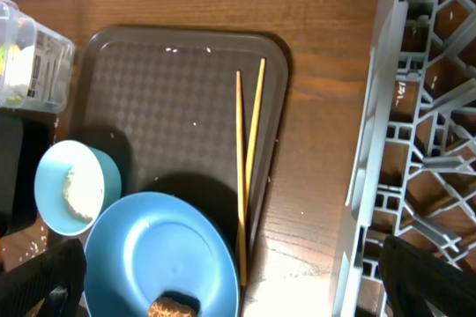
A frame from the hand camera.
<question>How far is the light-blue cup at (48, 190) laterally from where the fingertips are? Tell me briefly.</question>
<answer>10.1 inches left, approximately.</answer>
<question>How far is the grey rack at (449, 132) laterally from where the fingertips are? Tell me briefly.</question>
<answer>7.6 inches right, approximately.</answer>
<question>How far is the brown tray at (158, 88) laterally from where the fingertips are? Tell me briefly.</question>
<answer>4.0 inches left, approximately.</answer>
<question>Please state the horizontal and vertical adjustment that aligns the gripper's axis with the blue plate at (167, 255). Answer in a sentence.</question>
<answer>It's 3.4 inches left and 7.5 inches down.</answer>
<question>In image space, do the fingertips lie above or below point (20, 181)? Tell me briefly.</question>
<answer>In the camera image, the fingertips are below point (20, 181).</answer>
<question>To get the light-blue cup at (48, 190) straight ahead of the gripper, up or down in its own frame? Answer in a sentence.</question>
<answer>You'd move down.</answer>
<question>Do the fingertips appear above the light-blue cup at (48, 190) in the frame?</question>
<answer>No.</answer>
